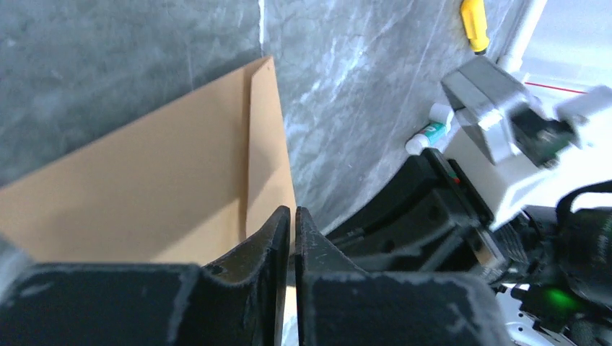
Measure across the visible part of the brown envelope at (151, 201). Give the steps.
True size ≈ 11.2 cm
Edge pixels: (37, 260), (284, 134)
Size in pixels = √((284 - 37)² + (260 - 134)²) = 277 px
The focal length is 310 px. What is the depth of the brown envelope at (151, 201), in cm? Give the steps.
Distance from the camera = focal length · true size / size in pixels = 310 · 11.2 / 277 = 12.5 cm
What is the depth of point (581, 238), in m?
0.172
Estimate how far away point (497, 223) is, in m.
0.159
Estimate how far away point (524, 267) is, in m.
0.185
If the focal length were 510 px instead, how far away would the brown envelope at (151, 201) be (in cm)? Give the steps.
Distance from the camera = focal length · true size / size in pixels = 510 · 11.2 / 277 = 20.6 cm
